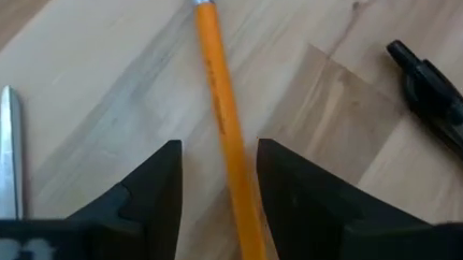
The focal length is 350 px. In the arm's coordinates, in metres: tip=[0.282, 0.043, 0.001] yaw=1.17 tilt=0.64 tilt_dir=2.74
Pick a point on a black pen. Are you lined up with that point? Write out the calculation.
Black pen: pixel (452, 117)
Spot straight below the gripper: (222, 157)
Offset right in the picture ≈ 0.075 m
Offset up in the picture ≈ 0.011 m
Picture right, in the arm's axes = (cos(yaw), sin(yaw)) = (cos(1.17), sin(1.17)) = (0.390, 0.921)
Picture up, in the arm's axes = (-sin(yaw), cos(yaw)) = (-0.921, 0.390)
Move = offset right × picture right + offset up × picture up = 0.075 × (0.390, 0.921) + 0.011 × (-0.921, 0.390) = (0.019, 0.073) m
Goal = tip + move = (0.282, 0.043) + (0.019, 0.073) = (0.301, 0.116) m
Distance to move = √(0.019² + 0.073²) = 0.075 m
Lined up (within 0.02 m)? 0.075 ≥ 0.02, so no
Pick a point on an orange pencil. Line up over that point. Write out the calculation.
Orange pencil: pixel (215, 82)
Spot straight below the gripper: (222, 157)
Offset right in the picture ≈ -0.001 m
Offset up in the picture ≈ 0.026 m
Picture right, in the arm's axes = (cos(yaw), sin(yaw)) = (cos(1.17), sin(1.17)) = (0.390, 0.921)
Picture up, in the arm's axes = (-sin(yaw), cos(yaw)) = (-0.921, 0.390)
Move = offset right × picture right + offset up × picture up = -0.001 × (0.390, 0.921) + 0.026 × (-0.921, 0.390) = (-0.024, 0.009) m
Goal = tip + move = (0.282, 0.043) + (-0.024, 0.009) = (0.258, 0.052) m
Distance to move = √((-0.024)² + 0.009²) = 0.026 m
Lined up to begin with (within 0.02 m)? 0.026 ≥ 0.02, so no
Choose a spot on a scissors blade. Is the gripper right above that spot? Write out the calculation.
Scissors blade: pixel (8, 150)
Spot straight below the gripper: (222, 157)
Offset right in the picture ≈ -0.071 m
Offset up in the picture ≈ 0.003 m
Picture right, in the arm's axes = (cos(yaw), sin(yaw)) = (cos(1.17), sin(1.17)) = (0.390, 0.921)
Picture up, in the arm's axes = (-sin(yaw), cos(yaw)) = (-0.921, 0.390)
Move = offset right × picture right + offset up × picture up = -0.071 × (0.390, 0.921) + 0.003 × (-0.921, 0.390) = (-0.030, -0.064) m
Goal = tip + move = (0.282, 0.043) + (-0.030, -0.064) = (0.252, -0.021) m
Distance to move = √((-0.030)² + (-0.064)²) = 0.071 m
Lined up (within 0.02 m)? 0.071 ≥ 0.02, so no
